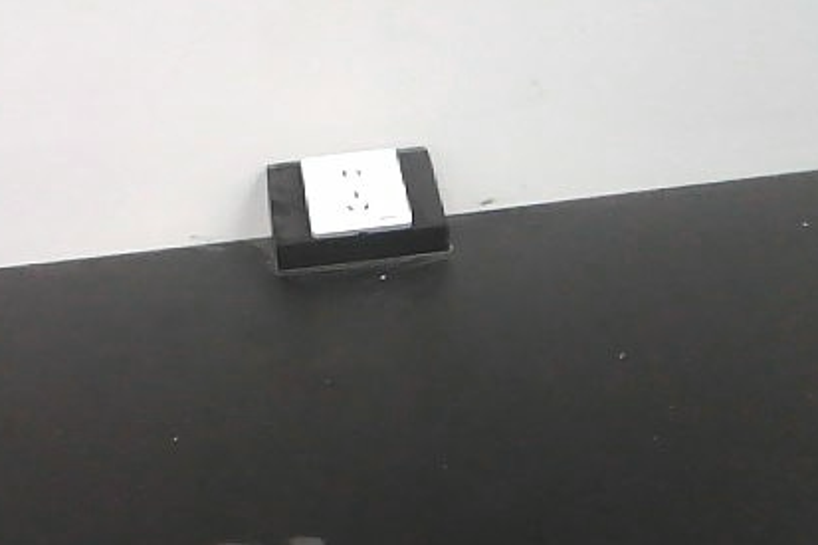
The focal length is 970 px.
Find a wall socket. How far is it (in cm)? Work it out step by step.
Position in the image: (357, 193)
Opposite edges: (305, 199), (405, 186)
Apparent span = √((405 − 305)² + (199 − 186)²) = 101 px
True span ≈ 8.6 cm
Depth = focal length × true span / apparent span = 970 × 8.6 / 101 = 82.6 cm
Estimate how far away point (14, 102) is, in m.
0.830
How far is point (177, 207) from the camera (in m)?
0.881
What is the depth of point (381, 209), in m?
0.817
